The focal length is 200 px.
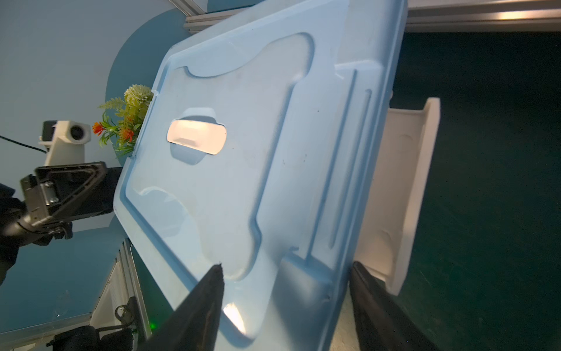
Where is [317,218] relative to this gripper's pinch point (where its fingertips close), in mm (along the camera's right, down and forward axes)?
(19, -24, 3)

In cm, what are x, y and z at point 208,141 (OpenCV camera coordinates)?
(-6.6, -1.7, 17.7)

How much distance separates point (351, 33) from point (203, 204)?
0.15 metres

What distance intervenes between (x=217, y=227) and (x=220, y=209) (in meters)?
0.01

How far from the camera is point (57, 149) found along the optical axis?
25.1 cm

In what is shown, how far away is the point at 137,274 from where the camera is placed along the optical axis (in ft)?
1.88

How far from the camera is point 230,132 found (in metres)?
0.16

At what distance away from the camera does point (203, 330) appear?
7.7 centimetres

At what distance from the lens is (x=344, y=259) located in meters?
0.09

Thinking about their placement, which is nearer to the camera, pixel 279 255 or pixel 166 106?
pixel 279 255

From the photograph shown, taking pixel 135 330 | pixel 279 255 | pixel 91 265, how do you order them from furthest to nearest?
pixel 91 265 → pixel 135 330 → pixel 279 255

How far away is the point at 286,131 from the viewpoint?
0.12 m

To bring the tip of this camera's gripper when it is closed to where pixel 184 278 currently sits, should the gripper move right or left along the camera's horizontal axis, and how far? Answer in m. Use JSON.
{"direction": "left", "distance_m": 0.074}

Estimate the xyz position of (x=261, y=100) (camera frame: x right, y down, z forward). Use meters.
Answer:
(-0.015, -0.043, 0.147)

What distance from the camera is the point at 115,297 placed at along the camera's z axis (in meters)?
0.61

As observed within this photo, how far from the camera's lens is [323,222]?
9.6 cm

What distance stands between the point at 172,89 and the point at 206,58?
0.07 meters

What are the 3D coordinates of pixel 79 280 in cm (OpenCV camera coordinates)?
(-65.7, 36.0, 63.7)

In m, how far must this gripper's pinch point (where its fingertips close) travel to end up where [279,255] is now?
0.01

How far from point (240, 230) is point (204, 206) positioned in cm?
4.6

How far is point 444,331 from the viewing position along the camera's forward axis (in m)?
0.18

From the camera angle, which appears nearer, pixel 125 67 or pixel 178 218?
pixel 178 218

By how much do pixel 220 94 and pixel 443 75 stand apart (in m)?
0.26

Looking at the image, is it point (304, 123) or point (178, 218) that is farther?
point (178, 218)

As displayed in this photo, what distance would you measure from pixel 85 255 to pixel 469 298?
0.93 m

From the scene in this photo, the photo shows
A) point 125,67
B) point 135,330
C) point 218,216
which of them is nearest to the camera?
point 218,216

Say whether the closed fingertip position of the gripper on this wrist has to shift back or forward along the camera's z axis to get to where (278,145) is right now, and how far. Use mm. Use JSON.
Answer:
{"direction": "forward", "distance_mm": 32}
